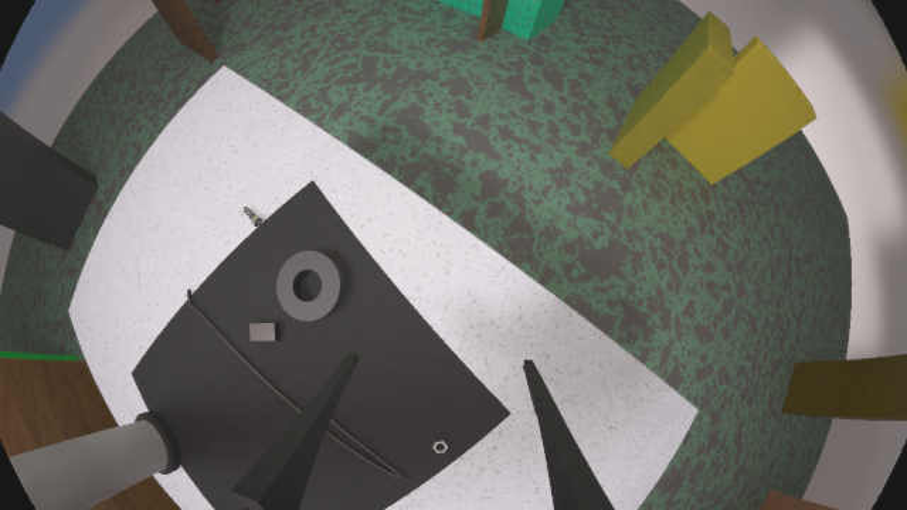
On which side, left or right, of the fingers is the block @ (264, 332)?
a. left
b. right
a

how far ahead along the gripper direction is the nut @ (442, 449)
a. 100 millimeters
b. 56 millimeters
b

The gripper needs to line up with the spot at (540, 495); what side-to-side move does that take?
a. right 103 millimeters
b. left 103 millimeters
a

